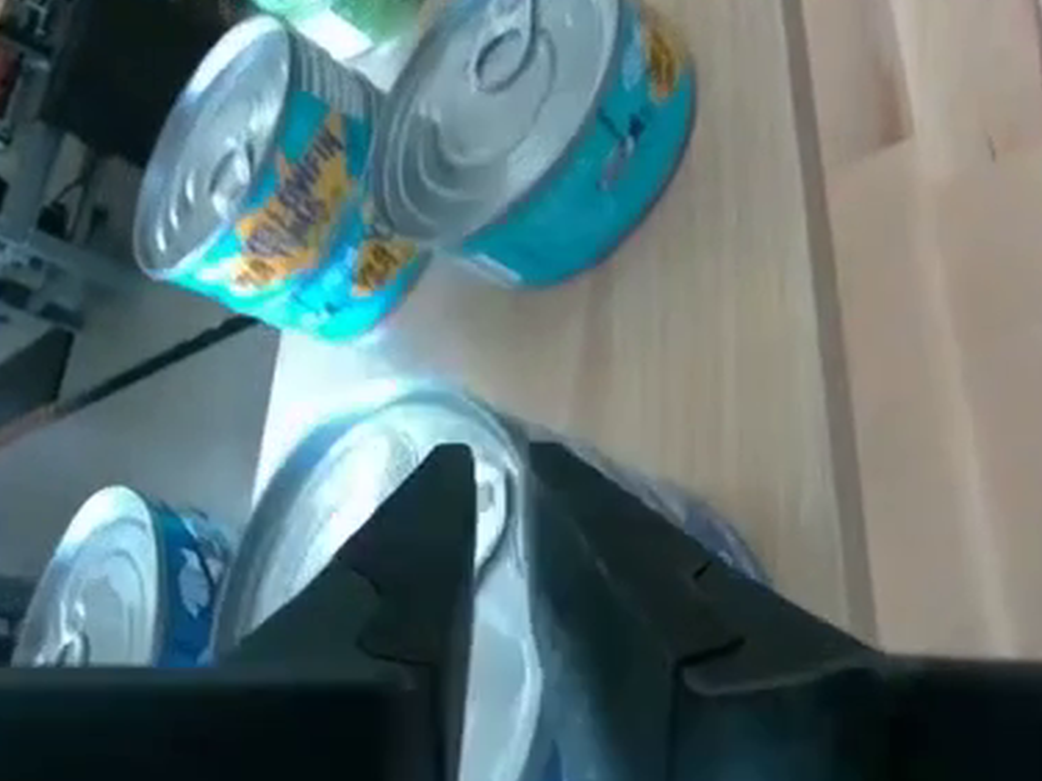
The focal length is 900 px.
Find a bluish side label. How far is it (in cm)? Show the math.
Location: (563, 228)
Endpoints: (518, 283), (677, 43)
Size in pixels = √((677 - 518)² + (283 - 43)²) = 288 px
Actual size ≈ 6.8 cm
Distance from the camera = focal length × actual size / size in pixels = 900 × 6.8 / 288 = 21.2 cm
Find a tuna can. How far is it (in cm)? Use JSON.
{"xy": [120, 613], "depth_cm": 19.8}
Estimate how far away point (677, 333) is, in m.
0.195
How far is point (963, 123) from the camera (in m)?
0.317
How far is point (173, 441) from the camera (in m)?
2.776
